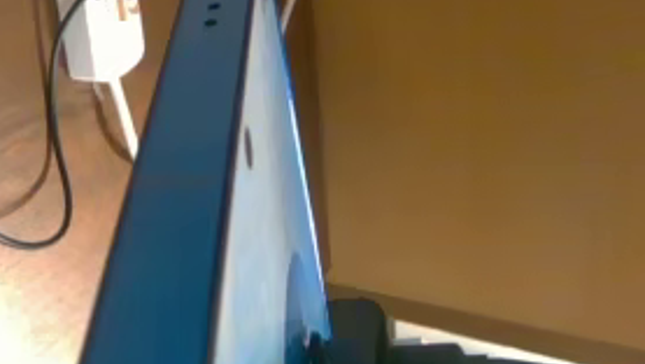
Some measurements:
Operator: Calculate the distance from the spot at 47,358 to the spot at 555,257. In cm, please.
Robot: 56.4 centimetres
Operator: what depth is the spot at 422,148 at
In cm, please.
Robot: 87.9 centimetres
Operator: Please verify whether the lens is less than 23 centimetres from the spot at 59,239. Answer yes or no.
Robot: No
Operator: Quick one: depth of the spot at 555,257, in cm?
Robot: 86.5 centimetres
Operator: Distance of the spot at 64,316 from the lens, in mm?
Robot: 532 millimetres
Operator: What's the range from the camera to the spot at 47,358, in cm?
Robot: 52.3 centimetres
